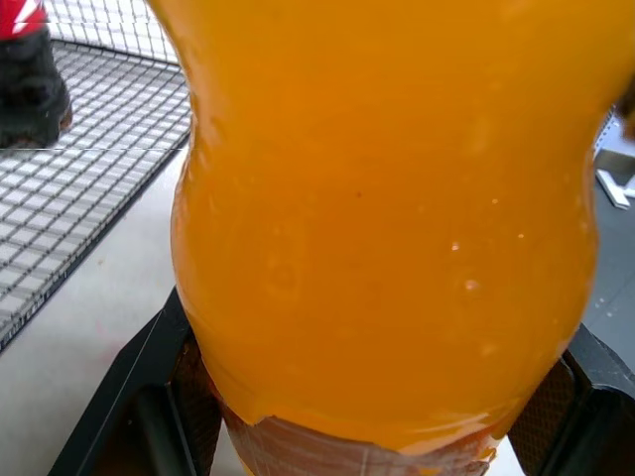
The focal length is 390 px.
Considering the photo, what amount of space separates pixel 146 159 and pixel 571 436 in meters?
0.261

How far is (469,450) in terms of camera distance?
62 millimetres

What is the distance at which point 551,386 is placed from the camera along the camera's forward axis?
0.212 feet

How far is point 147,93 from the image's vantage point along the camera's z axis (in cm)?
31.4

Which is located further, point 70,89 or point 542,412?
point 70,89

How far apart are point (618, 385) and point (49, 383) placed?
0.173 m

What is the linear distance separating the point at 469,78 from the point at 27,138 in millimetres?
275

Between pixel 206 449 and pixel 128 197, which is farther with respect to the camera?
pixel 128 197

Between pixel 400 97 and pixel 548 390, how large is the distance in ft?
0.181

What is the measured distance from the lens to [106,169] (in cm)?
24.4

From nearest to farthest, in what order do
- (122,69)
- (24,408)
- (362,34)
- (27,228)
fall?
(362,34)
(24,408)
(27,228)
(122,69)

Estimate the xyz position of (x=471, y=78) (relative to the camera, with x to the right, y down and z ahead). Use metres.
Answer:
(0.017, -0.018, 0.043)

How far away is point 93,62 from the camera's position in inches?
13.15

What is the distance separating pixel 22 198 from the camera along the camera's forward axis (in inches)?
8.46

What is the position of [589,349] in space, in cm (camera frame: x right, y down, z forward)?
(4.5, 1.8, 6.4)

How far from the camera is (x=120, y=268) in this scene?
0.190m

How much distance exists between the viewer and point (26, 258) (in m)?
0.187

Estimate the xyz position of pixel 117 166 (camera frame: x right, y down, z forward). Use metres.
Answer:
(-0.126, -0.047, 0.248)

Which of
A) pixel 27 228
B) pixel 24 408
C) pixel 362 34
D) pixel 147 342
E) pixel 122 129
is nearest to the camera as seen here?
pixel 362 34

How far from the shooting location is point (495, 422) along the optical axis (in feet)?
0.199

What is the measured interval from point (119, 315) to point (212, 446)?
0.117 metres

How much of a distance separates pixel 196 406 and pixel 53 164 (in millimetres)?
236
